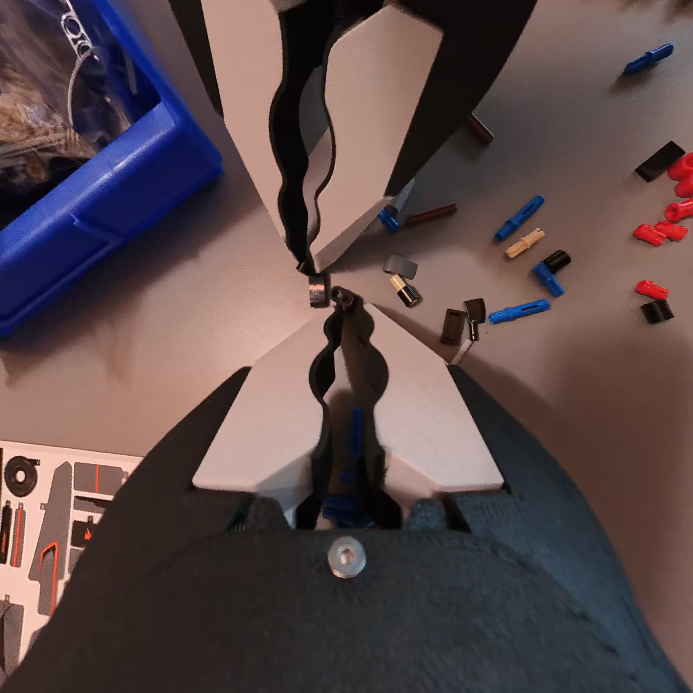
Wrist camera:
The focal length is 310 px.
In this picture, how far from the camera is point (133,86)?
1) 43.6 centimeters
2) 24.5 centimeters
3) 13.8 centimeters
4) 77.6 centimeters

3

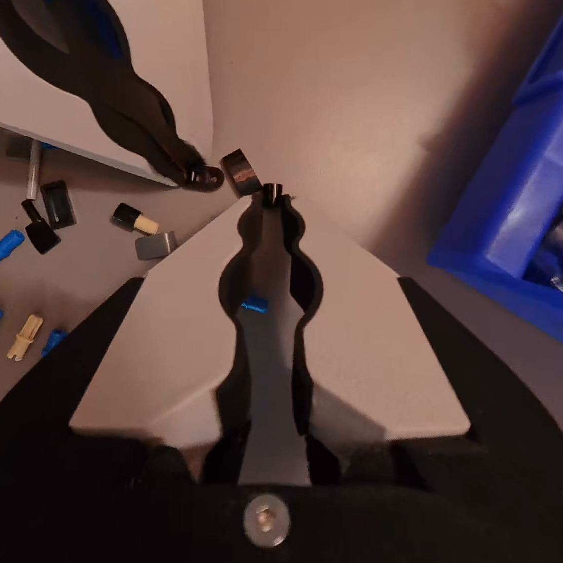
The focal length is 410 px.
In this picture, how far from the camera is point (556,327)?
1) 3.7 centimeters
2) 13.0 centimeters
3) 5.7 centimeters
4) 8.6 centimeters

2

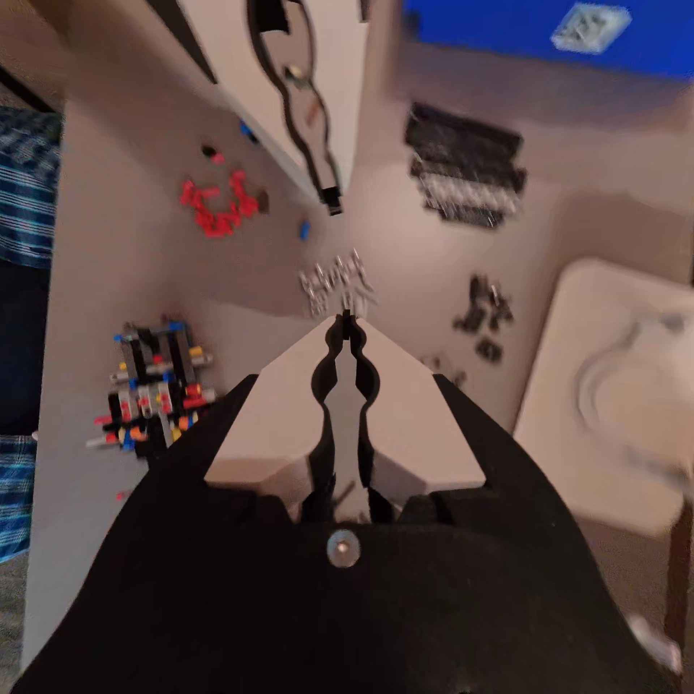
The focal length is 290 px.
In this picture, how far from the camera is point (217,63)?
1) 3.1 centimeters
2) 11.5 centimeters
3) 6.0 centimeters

2

